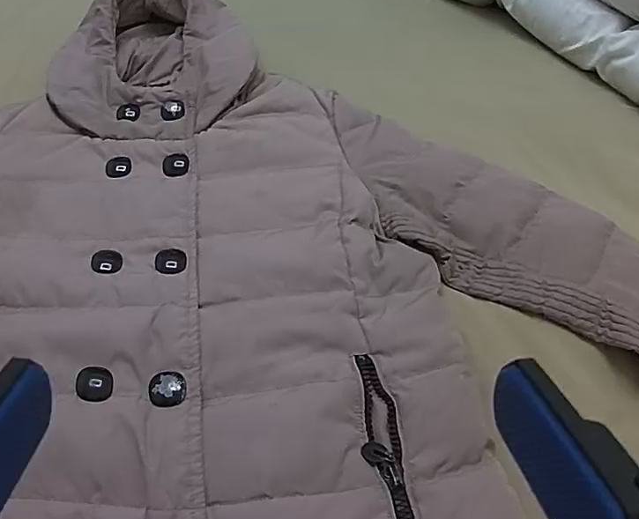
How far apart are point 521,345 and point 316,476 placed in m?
0.178

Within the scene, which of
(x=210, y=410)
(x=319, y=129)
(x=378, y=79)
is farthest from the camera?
(x=378, y=79)

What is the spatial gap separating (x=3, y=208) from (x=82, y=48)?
23.5 cm

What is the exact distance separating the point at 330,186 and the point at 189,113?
0.160 metres

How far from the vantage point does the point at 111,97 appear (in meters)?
0.483

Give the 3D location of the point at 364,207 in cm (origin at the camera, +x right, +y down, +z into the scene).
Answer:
(3.6, -4.1, 42.5)

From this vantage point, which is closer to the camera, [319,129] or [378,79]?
[319,129]

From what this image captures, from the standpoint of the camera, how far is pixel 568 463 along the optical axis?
0.083 m

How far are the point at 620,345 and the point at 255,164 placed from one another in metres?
0.333

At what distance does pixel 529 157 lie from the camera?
52.0cm

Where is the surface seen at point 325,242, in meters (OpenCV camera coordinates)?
(0.004, -0.012, 0.392)

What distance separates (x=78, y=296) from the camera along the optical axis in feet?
1.098

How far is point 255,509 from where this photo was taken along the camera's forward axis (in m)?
0.263

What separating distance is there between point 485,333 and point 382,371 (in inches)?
3.52

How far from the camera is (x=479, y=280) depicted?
400mm

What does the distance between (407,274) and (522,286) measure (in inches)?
3.73

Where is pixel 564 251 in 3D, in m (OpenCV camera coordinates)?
(0.203, -0.003, 0.416)

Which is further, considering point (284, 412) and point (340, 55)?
point (340, 55)

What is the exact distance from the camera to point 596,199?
1.593 feet

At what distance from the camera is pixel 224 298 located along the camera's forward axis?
0.350 metres

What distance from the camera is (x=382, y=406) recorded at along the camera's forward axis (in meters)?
0.314

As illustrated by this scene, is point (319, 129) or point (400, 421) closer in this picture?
point (400, 421)

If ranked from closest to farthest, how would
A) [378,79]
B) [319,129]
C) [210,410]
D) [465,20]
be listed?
[210,410] → [319,129] → [378,79] → [465,20]
